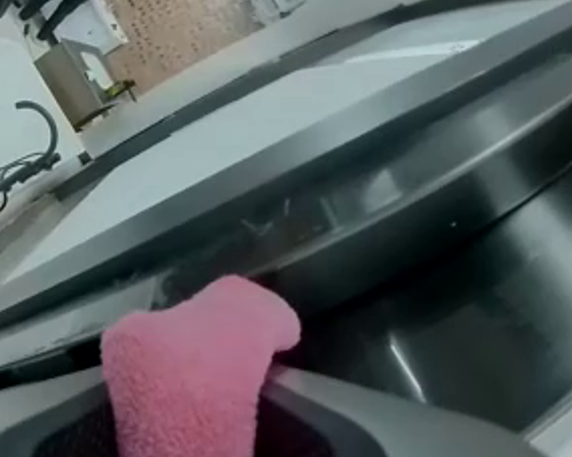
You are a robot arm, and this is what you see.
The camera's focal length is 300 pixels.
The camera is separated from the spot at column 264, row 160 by 7.4in.
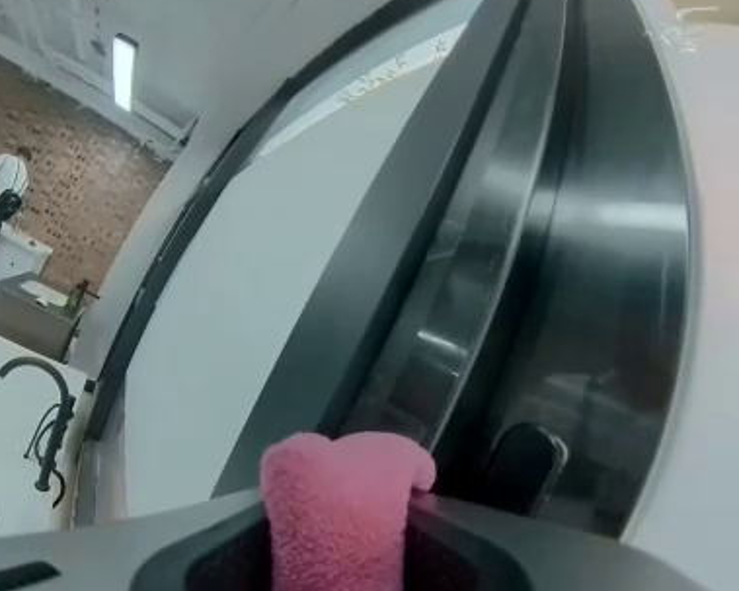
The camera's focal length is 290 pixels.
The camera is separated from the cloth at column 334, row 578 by 2.5in.
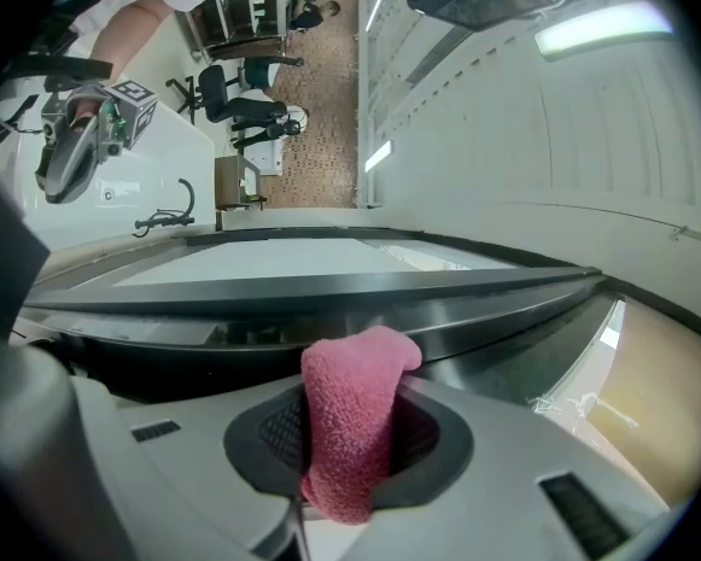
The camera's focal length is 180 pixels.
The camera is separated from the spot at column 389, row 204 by 112.4in.
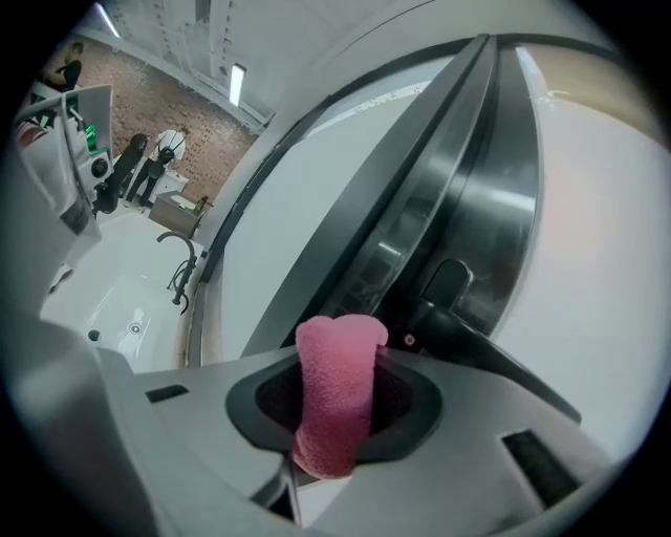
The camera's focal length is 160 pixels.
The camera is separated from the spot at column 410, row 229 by 4.8in.
